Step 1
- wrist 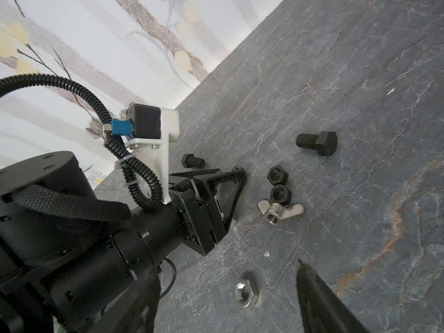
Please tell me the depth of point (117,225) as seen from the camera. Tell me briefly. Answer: Approximately 183 millimeters.
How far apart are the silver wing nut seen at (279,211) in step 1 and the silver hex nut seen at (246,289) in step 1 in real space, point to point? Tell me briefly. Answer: Best guess: 86 millimeters.
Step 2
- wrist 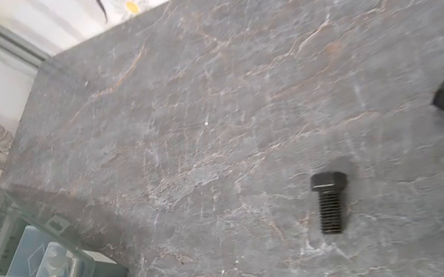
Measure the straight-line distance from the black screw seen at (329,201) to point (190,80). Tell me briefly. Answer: roughly 230 millimeters
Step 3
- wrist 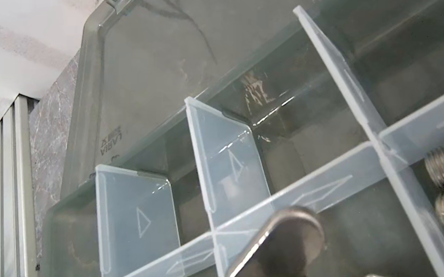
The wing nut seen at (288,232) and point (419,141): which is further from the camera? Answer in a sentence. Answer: That would be point (419,141).
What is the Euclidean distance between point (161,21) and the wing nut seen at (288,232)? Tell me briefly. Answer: Roughly 261 millimeters.
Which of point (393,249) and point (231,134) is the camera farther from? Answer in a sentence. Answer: Point (231,134) is further away.
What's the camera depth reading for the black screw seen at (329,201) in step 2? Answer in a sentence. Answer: It's about 206 millimeters away.
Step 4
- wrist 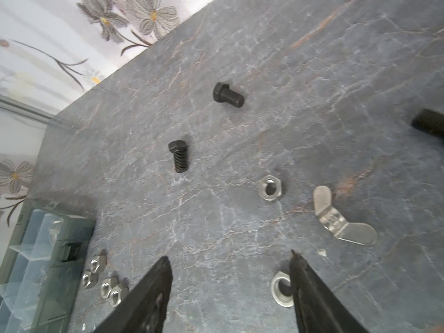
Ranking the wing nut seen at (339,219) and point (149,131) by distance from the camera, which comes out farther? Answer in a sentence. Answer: Point (149,131) is the more distant one.
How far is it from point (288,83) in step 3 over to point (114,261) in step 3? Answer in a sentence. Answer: They're about 126 millimeters apart.
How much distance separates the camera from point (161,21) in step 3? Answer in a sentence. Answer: The camera is 305 millimeters from point (161,21) in step 3.
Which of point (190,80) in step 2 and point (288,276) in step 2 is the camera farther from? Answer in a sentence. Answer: Point (190,80) in step 2 is farther.
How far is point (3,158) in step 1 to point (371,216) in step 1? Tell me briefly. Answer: About 859 millimeters, straight-line.
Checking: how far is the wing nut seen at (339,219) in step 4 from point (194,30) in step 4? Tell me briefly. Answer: Estimated: 370 millimeters.
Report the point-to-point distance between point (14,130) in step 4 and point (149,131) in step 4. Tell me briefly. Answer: Around 635 millimeters, point to point.
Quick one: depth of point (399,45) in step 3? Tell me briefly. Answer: 159 millimeters, roughly.
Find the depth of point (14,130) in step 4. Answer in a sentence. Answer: That's 646 millimeters.
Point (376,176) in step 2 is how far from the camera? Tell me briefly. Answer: Close to 209 millimeters.
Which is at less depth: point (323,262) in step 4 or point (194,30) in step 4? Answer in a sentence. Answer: Point (323,262) in step 4 is nearer the lens.
